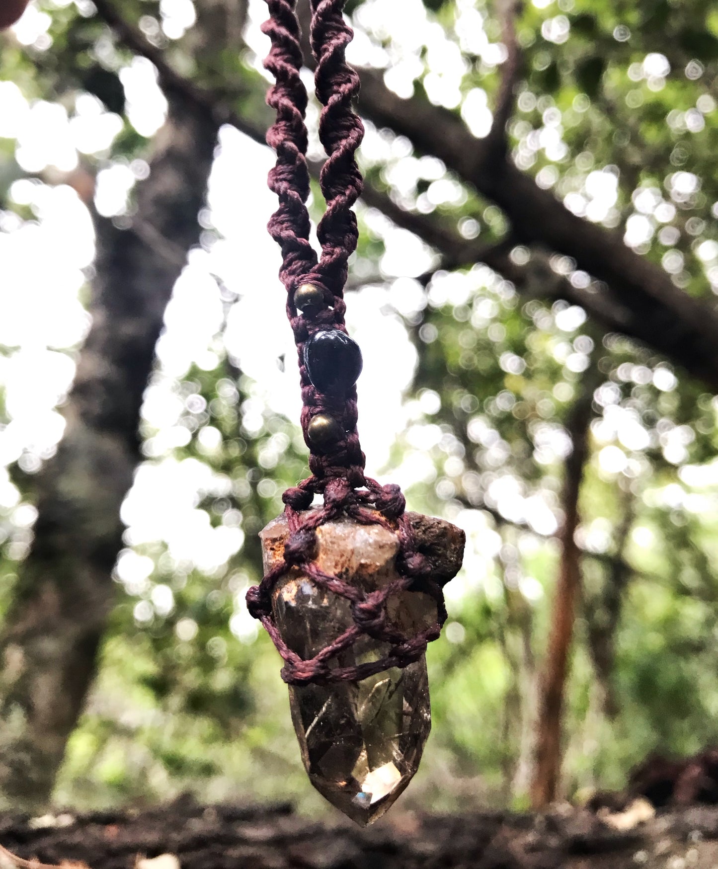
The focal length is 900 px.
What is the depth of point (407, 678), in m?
0.117
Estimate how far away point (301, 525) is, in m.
0.120
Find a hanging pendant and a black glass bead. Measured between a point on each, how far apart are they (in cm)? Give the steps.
Hanging pendant: at (374, 706), depth ≈ 11.5 cm
Black glass bead: at (332, 360), depth ≈ 11.8 cm
Gap across the image ≈ 4.5 cm
Depth gap = 11.8 - 11.5 = 0.3 cm
Straight-line distance = sqrt(gap across the image^2 + depth gap^2) = sqrt(4.5^2 + 0.3^2) = 4.5 cm
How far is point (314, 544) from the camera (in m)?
0.118
